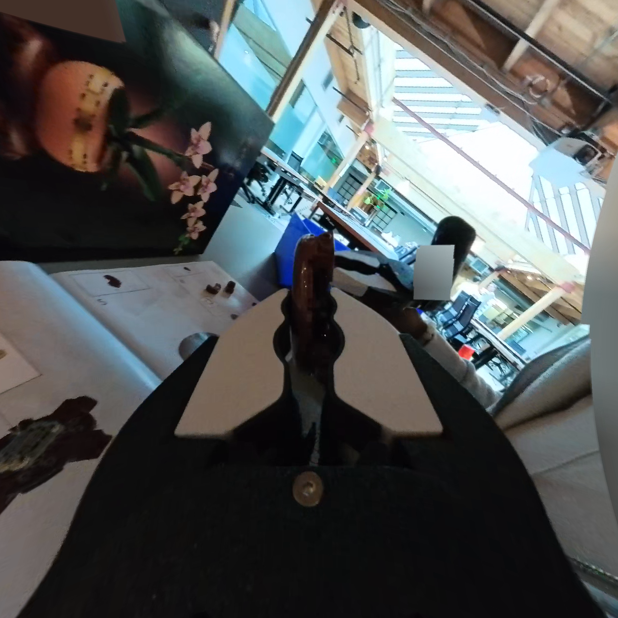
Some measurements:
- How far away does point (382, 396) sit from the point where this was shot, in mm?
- approx. 72 millimetres
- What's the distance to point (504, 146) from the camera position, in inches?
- approx. 168.0 inches
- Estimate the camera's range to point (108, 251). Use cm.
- approx. 23.7 centimetres
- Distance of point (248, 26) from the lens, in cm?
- approx. 403.0 centimetres
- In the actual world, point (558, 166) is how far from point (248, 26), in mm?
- approx. 4794 millimetres
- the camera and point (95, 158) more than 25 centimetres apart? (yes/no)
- no
